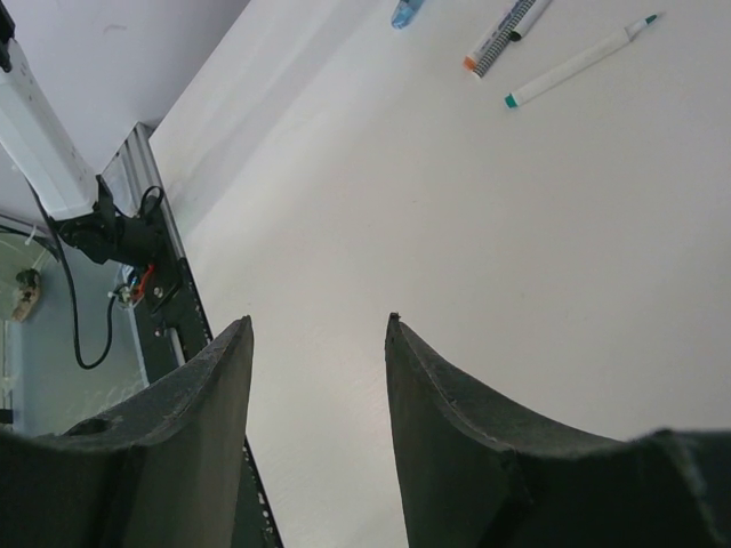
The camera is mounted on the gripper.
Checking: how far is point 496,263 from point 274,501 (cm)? 29.0 centimeters
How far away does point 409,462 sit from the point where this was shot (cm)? 10.7 centimeters
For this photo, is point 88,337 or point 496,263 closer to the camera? point 496,263
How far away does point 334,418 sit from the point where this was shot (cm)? 43.2 centimeters
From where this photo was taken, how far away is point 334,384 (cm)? 44.3 centimeters
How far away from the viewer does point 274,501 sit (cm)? 44.4 centimeters
